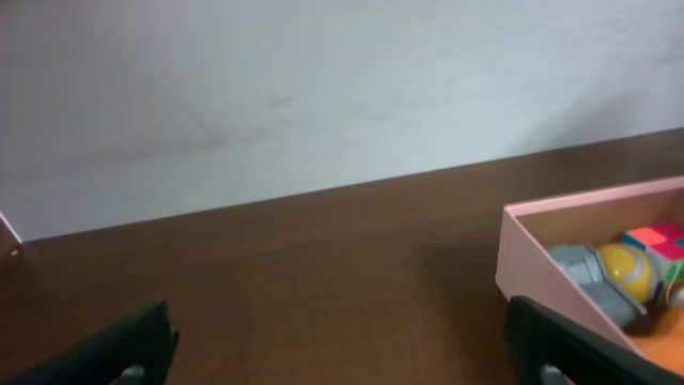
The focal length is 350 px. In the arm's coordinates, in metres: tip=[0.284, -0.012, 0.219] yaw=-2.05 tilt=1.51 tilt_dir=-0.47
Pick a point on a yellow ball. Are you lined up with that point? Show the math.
Yellow ball: pixel (623, 258)
Going straight down, the gripper lands: below the picture
Gap right in the picture ≈ 0.239 m
Gap up in the picture ≈ 0.180 m
Picture right, in the arm's axes = (cos(yaw), sin(yaw)) = (cos(-2.05), sin(-2.05)) = (-0.461, -0.887)
Picture up, in the arm's axes = (-sin(yaw), cos(yaw)) = (0.887, -0.461)
Move = gap right × picture right + gap up × picture up = 0.239 × (-0.461, -0.887) + 0.180 × (0.887, -0.461) = (0.049, -0.295) m
Target = tip + move = (0.284, -0.012) + (0.049, -0.295) = (0.333, -0.307) m
Length of the move = √(0.049² + (-0.295)²) = 0.299 m
Lined up (within 0.02 m)? 0.299 ≥ 0.02, so no
